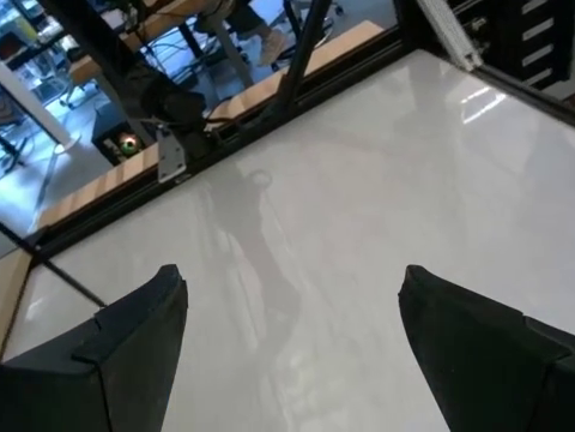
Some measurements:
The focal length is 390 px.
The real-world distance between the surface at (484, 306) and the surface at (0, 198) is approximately 401 centimetres.
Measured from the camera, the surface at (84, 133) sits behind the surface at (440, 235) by 298 centimetres.
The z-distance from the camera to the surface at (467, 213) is 37 centimetres.
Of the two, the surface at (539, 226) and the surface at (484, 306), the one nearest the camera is the surface at (484, 306).
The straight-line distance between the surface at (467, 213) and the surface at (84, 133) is 365 centimetres.
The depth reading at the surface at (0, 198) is 317 centimetres.
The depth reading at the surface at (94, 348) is 6 centimetres.
